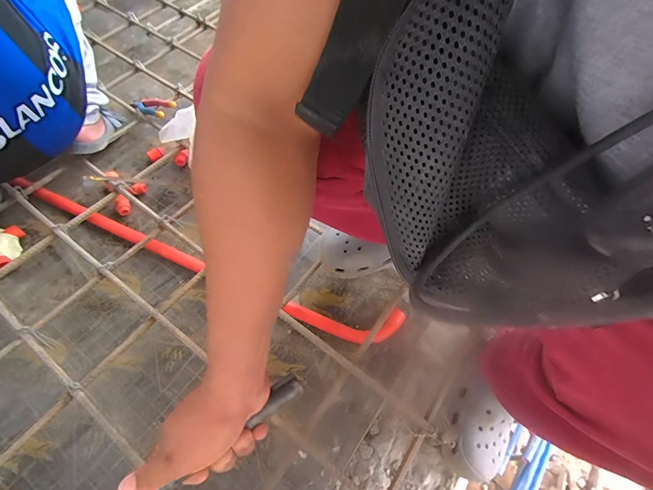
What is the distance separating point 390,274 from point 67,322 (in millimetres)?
647

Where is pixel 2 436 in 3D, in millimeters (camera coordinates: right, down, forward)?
(-546, 321, 577)

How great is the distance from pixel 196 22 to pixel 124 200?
692 mm

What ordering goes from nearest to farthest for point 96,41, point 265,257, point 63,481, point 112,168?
1. point 265,257
2. point 63,481
3. point 112,168
4. point 96,41

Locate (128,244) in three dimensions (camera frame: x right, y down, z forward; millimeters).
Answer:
(-440, 0, 761)

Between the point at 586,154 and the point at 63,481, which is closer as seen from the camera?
the point at 586,154

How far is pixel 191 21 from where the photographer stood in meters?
1.106

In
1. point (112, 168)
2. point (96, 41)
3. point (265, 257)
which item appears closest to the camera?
point (265, 257)

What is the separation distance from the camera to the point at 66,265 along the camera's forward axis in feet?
2.416

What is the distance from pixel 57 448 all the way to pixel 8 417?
0.109 metres

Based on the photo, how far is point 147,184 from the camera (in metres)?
0.805

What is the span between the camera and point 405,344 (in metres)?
0.664

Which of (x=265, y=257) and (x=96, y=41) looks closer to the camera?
(x=265, y=257)

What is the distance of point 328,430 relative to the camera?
580 millimetres

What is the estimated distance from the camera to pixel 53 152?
26.33 inches

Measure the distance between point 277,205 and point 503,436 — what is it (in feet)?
1.907

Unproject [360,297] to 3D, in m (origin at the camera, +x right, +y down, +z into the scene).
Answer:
(0.072, 0.111, 0.722)

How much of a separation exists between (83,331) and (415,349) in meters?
0.642

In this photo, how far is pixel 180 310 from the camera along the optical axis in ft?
2.248

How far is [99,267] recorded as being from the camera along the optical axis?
0.650 m

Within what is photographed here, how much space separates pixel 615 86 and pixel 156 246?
0.776 m

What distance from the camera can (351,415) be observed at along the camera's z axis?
598 mm

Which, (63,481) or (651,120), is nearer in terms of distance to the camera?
(651,120)
